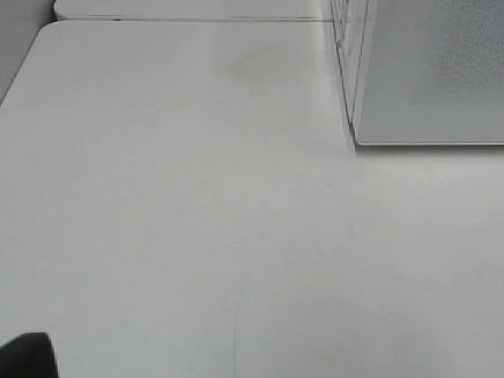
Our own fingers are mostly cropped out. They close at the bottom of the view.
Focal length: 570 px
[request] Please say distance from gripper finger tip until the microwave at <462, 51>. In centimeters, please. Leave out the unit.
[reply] 40.1
